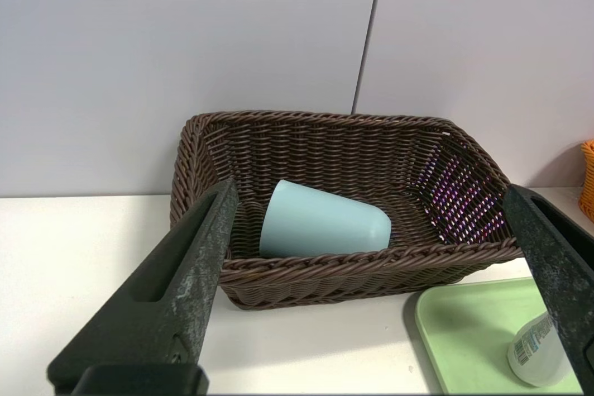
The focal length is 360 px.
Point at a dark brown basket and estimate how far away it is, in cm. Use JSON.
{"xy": [402, 162], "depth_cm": 43.2}
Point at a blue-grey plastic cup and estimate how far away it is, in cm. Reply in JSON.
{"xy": [318, 222], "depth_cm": 29.5}
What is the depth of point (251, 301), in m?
0.289
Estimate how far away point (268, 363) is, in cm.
28.1
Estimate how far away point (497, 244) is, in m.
0.283
